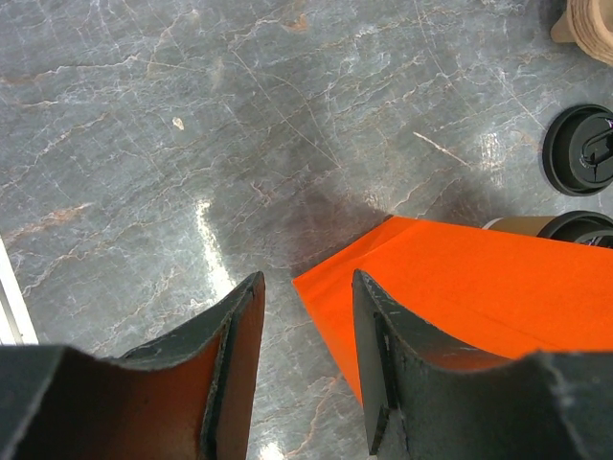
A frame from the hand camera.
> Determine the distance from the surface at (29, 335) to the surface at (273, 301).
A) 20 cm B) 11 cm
A
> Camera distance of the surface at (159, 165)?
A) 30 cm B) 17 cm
A
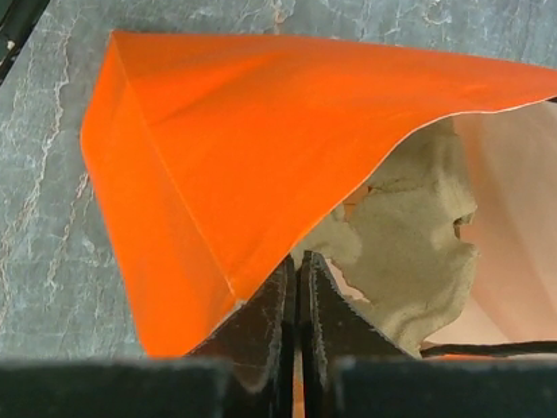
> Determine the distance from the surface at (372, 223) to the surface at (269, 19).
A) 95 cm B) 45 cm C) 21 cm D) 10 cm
C
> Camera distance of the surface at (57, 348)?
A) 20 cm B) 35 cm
B
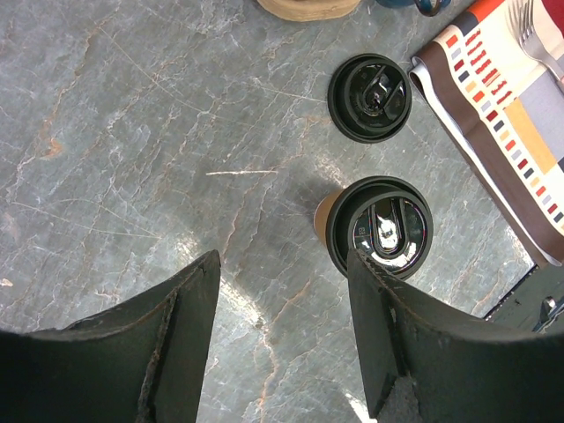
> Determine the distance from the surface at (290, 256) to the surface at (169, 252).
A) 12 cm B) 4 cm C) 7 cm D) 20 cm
A
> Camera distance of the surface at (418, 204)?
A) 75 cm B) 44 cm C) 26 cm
C
